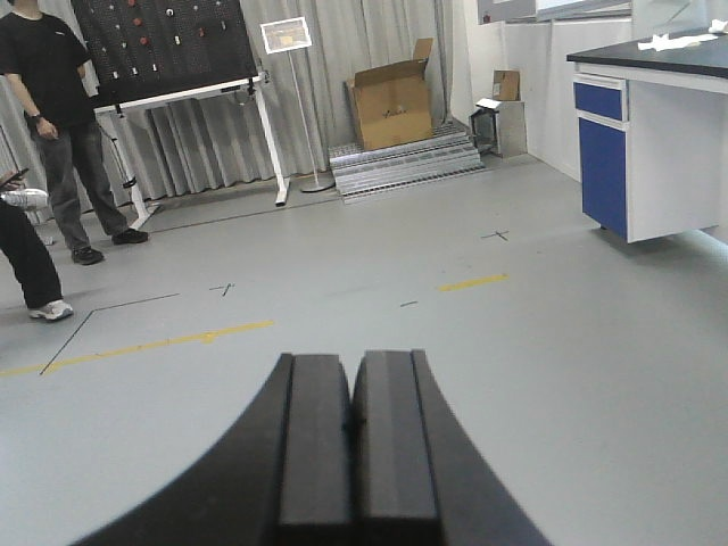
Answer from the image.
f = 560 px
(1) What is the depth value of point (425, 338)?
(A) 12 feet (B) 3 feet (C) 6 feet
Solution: C
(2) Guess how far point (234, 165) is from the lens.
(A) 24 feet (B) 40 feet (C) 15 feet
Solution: C
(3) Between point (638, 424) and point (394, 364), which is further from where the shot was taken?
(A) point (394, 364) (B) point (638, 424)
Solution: B
